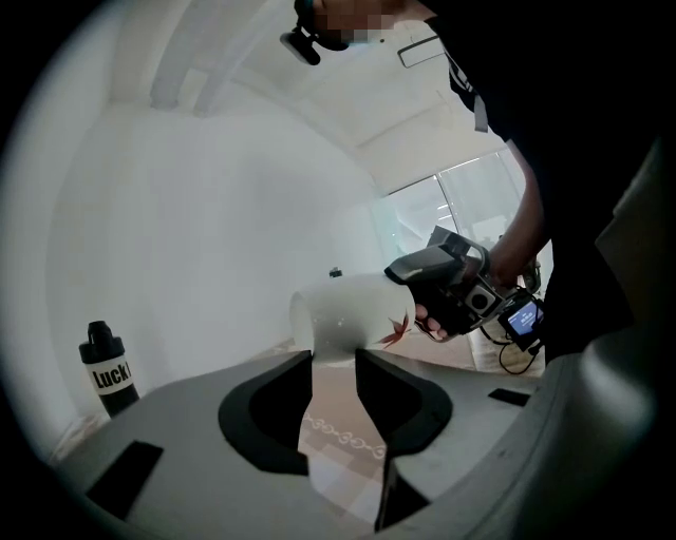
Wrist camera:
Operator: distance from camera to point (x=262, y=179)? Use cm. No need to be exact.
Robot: 67cm
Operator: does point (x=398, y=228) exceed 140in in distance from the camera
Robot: No
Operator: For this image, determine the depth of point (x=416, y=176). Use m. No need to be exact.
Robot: 2.24m
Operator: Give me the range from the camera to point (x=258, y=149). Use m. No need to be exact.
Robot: 0.68m
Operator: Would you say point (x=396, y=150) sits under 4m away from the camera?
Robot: Yes
